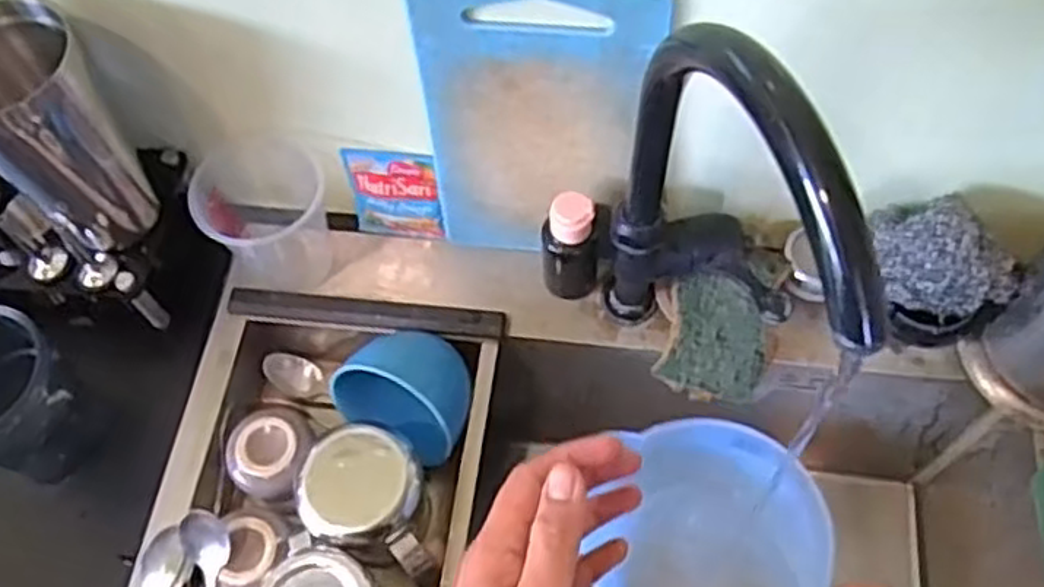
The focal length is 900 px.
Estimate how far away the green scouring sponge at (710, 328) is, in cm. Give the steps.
Endpoints: (712, 270), (713, 400)
True size ~ 9.0 cm
Apparent size = sqrt((713 - 712)**2 + (400 - 270)**2) = 130 px
Depth = focal length * true size / apparent size = 900 * 9.0 / 130 = 62.3 cm
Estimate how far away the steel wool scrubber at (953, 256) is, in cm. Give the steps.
Endpoints: (876, 260), (1015, 260)
True size ~ 9.0 cm
Apparent size = 1015 - 876 = 139 px
Depth = focal length * true size / apparent size = 900 * 9.0 / 139 = 58.3 cm
